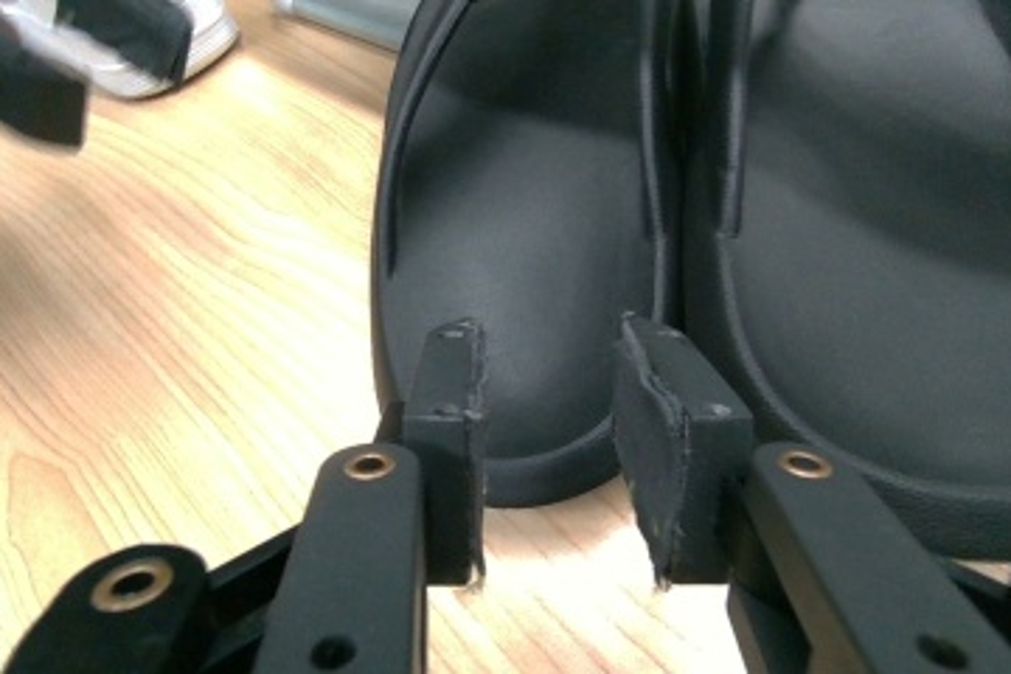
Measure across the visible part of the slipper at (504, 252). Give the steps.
True size ≈ 8.5 cm
Endpoints: (374, 252), (672, 252)
Size in the image = 672 - 374 = 298 px
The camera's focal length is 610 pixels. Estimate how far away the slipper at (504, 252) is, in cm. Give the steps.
Distance from the camera = focal length × true size / size in the image = 610 × 8.5 / 298 = 17.4 cm
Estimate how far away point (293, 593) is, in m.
0.053
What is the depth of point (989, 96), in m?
0.163
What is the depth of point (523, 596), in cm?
14.9
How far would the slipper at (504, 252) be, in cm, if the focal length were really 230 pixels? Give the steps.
Distance from the camera = focal length × true size / size in the image = 230 × 8.5 / 298 = 6.6 cm
